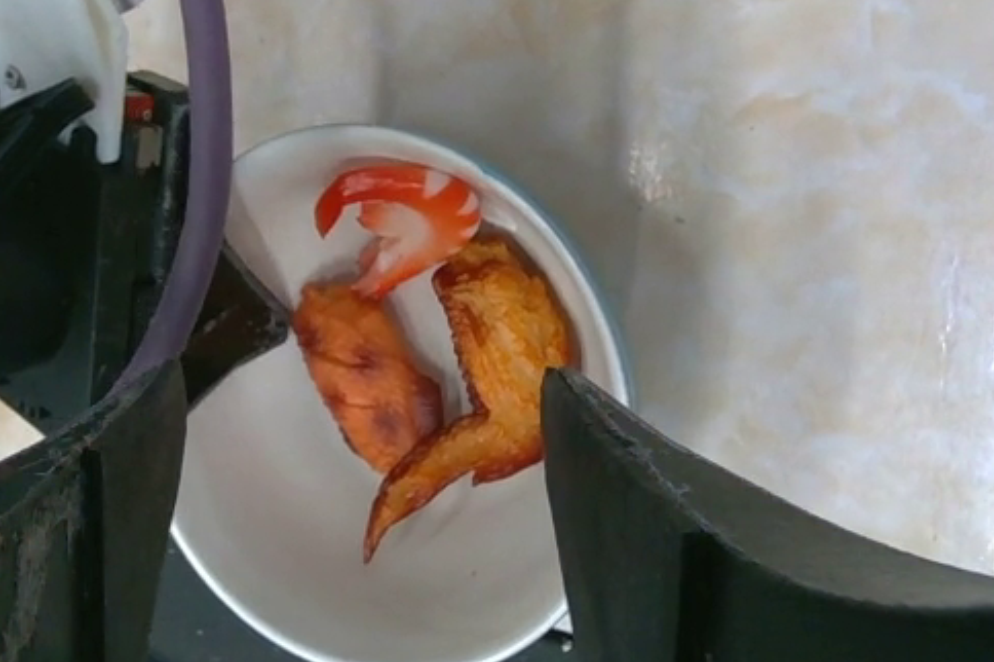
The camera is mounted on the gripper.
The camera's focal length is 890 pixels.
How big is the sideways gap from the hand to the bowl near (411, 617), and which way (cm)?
1.2 cm to the right
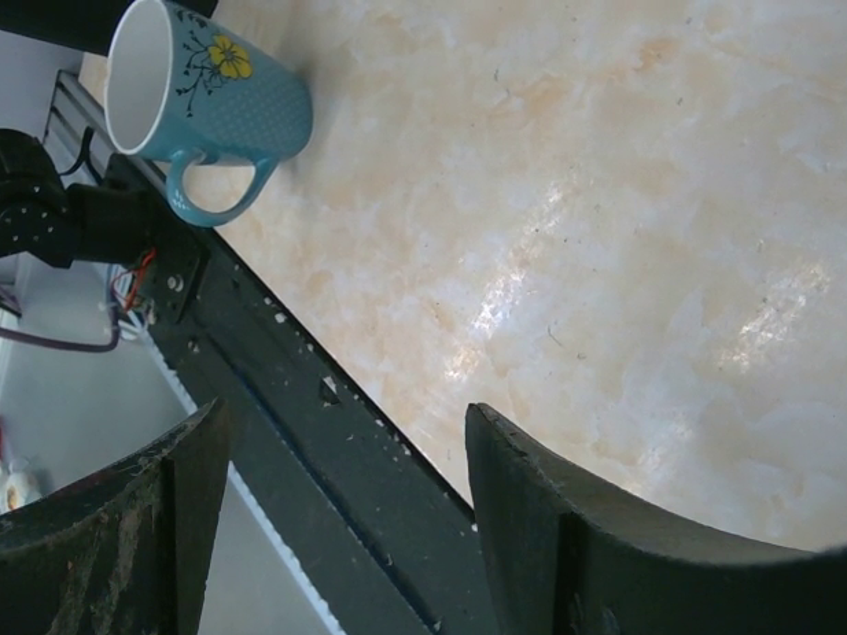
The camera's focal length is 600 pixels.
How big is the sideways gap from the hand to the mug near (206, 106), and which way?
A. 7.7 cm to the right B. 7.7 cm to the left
B. 7.7 cm to the left
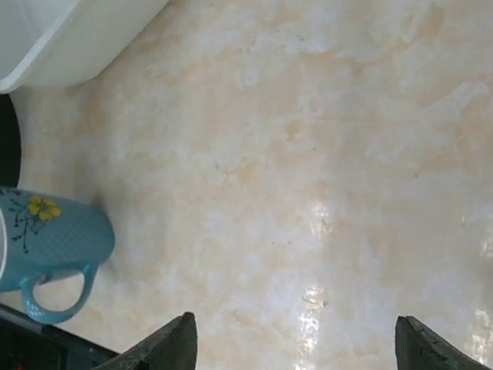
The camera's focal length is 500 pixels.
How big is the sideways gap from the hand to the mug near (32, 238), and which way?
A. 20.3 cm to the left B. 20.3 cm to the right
A. 20.3 cm to the left
